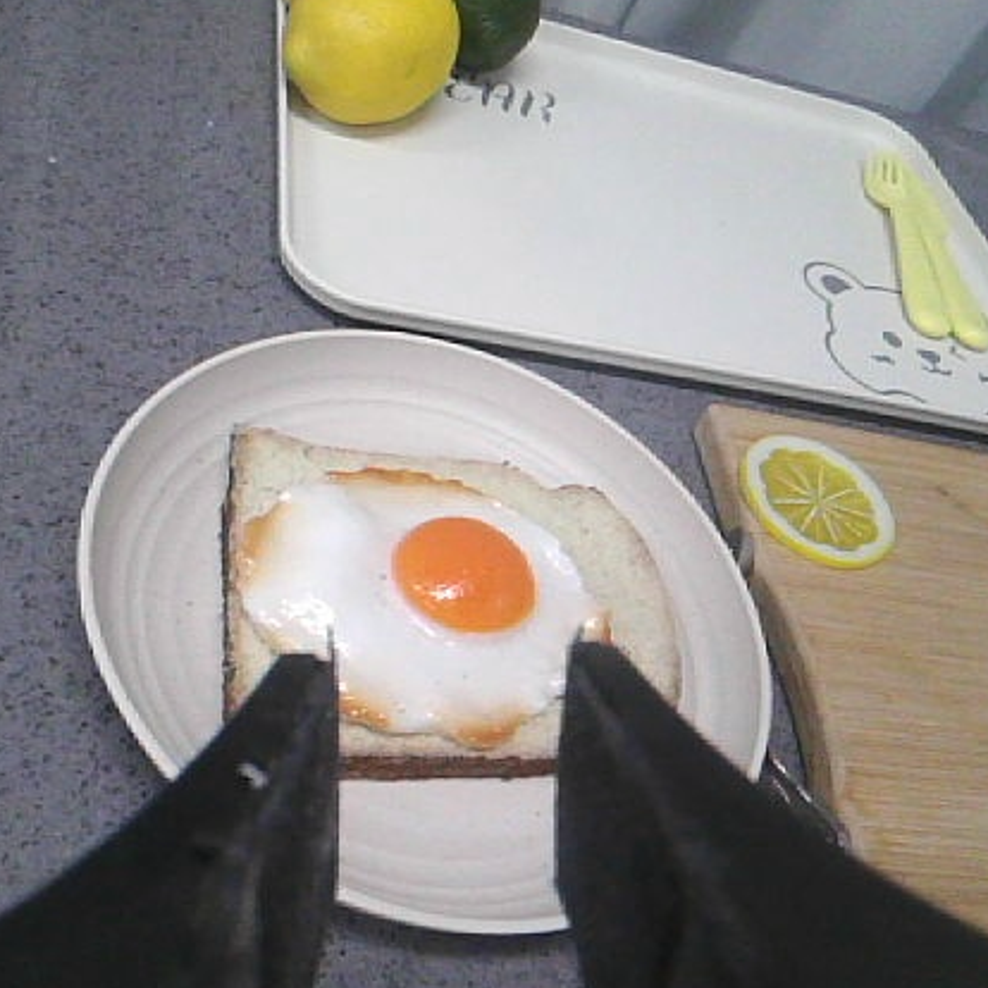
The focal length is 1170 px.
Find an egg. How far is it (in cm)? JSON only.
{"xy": [447, 600], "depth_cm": 31.9}
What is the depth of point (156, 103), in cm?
48.1
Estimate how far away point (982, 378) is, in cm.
53.5
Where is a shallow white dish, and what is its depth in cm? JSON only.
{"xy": [457, 850], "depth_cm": 29.8}
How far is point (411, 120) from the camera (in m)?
0.53
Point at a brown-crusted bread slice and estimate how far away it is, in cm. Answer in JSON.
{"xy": [270, 461], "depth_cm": 34.1}
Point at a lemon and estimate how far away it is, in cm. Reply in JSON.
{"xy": [812, 497], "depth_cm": 41.1}
